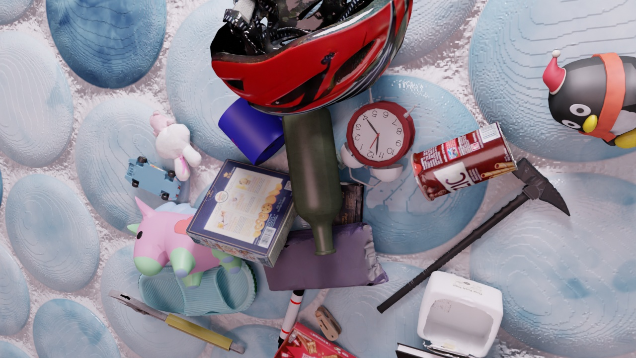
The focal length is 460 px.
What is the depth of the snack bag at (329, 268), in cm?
71.4
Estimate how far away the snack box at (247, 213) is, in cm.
71.6
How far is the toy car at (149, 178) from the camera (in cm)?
83.2
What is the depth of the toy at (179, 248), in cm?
78.6
